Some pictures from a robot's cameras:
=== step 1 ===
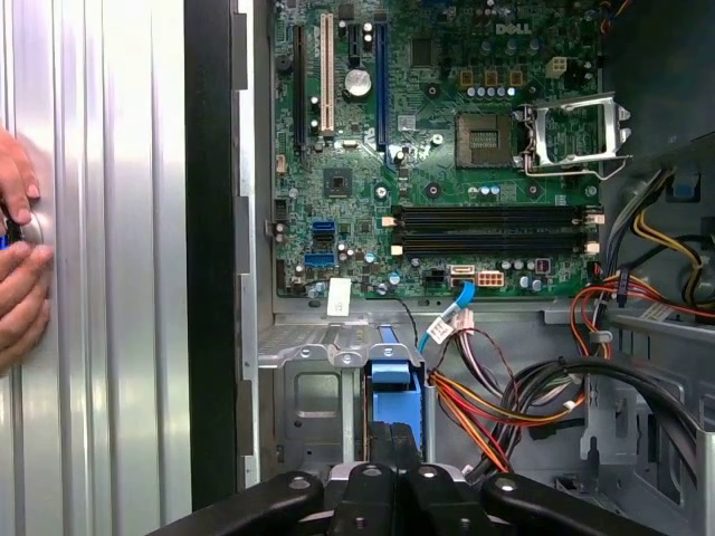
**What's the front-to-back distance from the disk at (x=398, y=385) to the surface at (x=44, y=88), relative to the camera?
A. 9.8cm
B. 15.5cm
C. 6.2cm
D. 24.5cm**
B.

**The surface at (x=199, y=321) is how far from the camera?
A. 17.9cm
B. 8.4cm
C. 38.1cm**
A.

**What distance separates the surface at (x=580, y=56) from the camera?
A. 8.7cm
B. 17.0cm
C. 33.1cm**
C.

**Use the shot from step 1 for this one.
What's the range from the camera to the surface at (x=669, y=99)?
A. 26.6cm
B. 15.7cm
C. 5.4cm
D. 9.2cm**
A.

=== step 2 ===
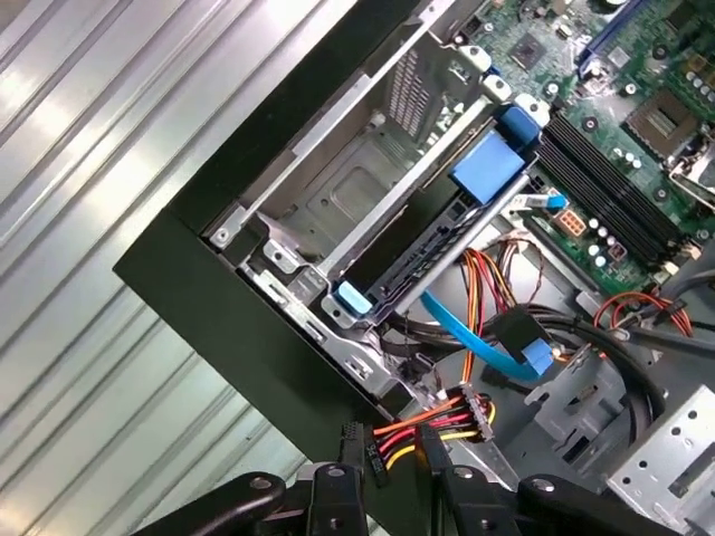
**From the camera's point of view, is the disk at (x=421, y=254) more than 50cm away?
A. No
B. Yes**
A.

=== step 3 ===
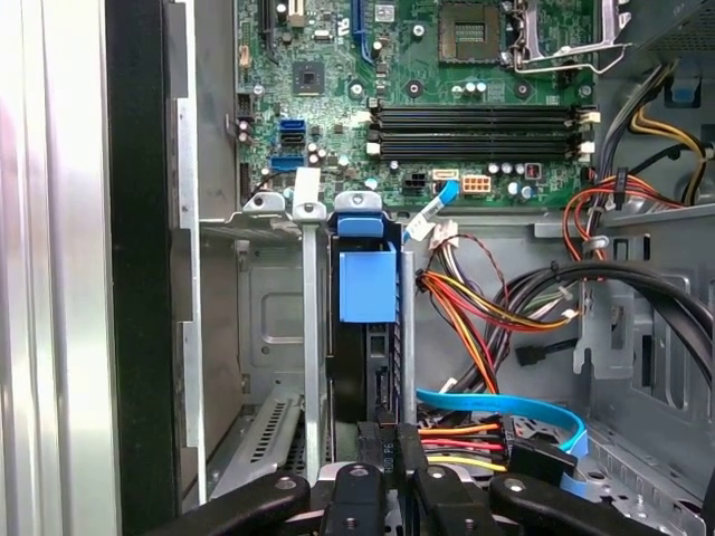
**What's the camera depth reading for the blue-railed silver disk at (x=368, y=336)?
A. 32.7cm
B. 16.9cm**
B.

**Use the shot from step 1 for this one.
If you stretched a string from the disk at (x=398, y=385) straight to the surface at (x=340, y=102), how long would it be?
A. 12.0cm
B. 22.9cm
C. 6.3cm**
B.

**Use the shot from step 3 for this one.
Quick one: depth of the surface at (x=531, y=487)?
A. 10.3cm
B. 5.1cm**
A.

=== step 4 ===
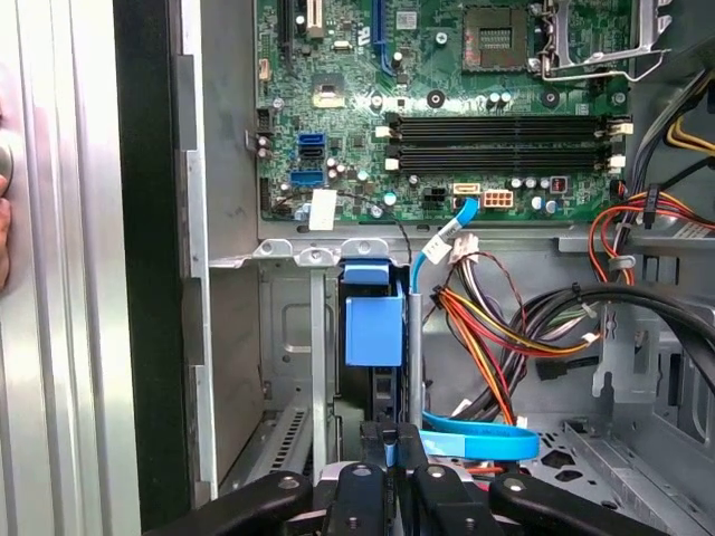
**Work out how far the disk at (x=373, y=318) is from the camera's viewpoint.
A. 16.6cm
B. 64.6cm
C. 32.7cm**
A.

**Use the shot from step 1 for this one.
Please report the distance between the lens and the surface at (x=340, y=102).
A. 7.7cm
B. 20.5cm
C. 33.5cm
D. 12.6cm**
C.

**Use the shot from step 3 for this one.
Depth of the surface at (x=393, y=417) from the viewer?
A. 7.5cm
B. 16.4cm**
B.

